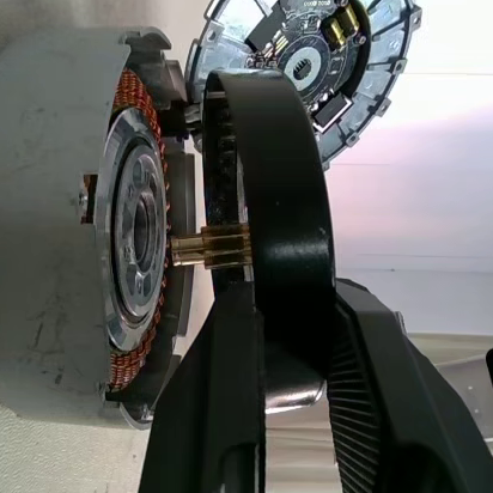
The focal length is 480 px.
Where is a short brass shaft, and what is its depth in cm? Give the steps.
Pixel: (206, 247)
Opposite edges: (209, 226), (212, 268)
Span in the image = √((212 − 209)² + (268 − 226)²) = 42 px
Physical span ≈ 1.1 cm
Depth = focal length × physical span / span in the image = 480 × 1.1 / 42 = 12.6 cm
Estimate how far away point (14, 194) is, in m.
0.072
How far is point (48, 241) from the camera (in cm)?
7.2
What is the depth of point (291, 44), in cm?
14.0
